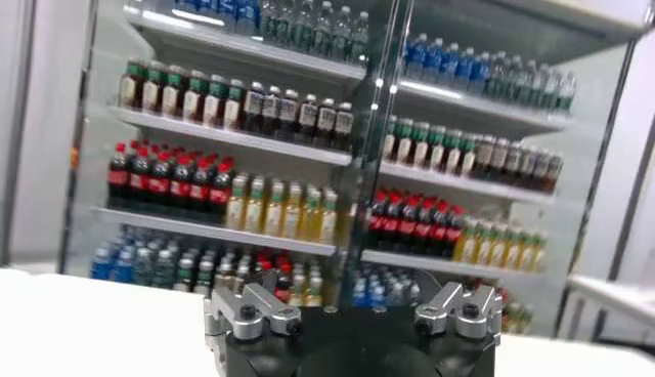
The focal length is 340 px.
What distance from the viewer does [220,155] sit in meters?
1.53

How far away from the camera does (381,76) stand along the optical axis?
1.20 metres

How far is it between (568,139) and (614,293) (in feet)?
2.24

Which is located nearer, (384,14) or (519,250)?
(384,14)

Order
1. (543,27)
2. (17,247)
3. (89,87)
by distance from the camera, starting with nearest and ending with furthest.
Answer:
(89,87), (543,27), (17,247)

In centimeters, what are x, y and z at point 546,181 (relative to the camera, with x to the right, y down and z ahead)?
(98.2, -5.5, 150.7)

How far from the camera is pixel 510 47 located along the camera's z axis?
1558 mm

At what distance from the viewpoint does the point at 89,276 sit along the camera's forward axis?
1221 millimetres

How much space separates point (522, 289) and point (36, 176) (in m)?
2.52

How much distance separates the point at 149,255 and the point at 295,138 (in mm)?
692

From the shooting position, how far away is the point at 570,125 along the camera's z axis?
148.9 centimetres

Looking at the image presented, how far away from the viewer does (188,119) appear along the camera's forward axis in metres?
1.24

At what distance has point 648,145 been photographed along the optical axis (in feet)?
7.15

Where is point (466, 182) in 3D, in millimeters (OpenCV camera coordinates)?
(571, -46, 1389)

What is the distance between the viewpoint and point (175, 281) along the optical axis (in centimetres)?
127.2

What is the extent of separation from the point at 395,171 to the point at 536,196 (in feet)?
2.24

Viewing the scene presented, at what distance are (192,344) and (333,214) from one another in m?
0.93

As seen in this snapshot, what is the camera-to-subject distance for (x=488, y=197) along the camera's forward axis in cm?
178.5

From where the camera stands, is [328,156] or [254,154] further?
[254,154]

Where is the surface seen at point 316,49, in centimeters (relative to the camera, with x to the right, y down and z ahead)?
(-4.4, -57.3, 134.0)

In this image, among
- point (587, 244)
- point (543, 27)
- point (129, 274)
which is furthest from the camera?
point (587, 244)

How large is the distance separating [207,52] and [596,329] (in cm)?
303.5

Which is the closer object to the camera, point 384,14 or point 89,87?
point 89,87
